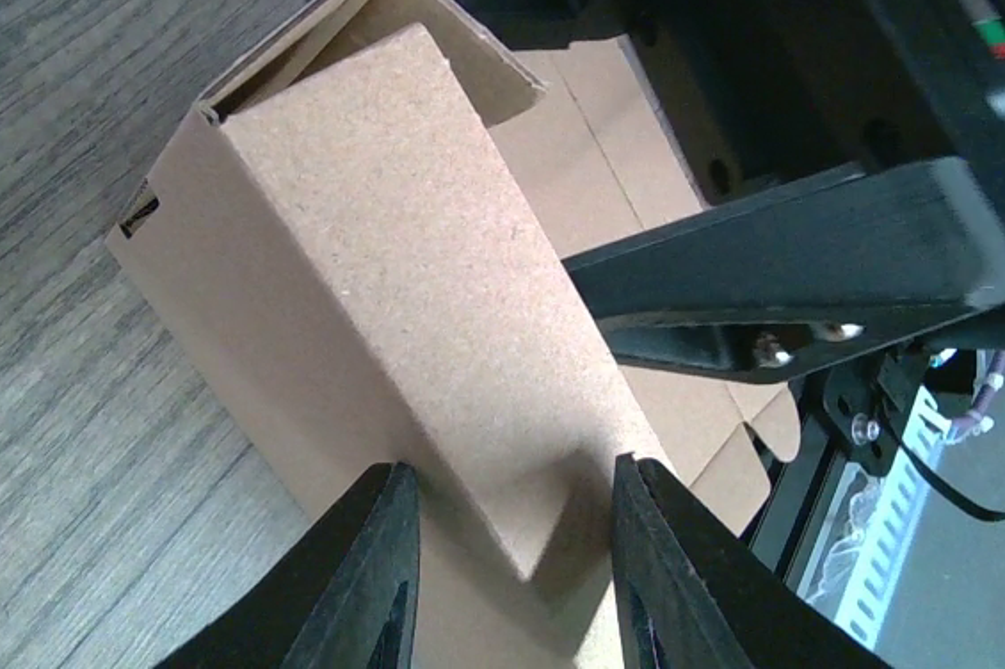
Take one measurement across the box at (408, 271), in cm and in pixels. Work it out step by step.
Real span ≈ 7.6 cm
Endpoints: (245, 58), (607, 531)
Span in the image = √((607 − 245)² + (531 − 58)²) = 596 px
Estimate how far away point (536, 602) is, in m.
0.089
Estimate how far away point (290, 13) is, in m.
0.212
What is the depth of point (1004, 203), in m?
0.087
